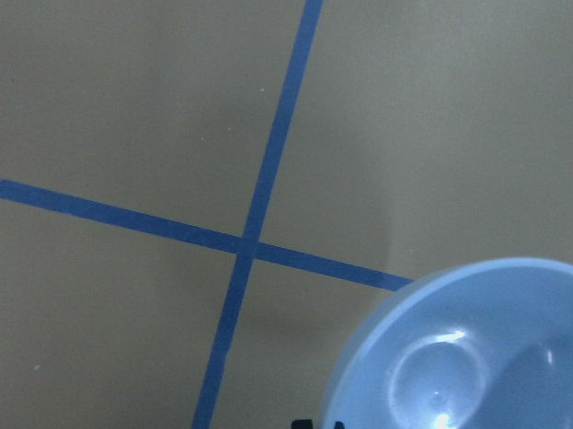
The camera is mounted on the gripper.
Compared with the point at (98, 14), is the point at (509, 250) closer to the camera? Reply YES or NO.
NO.
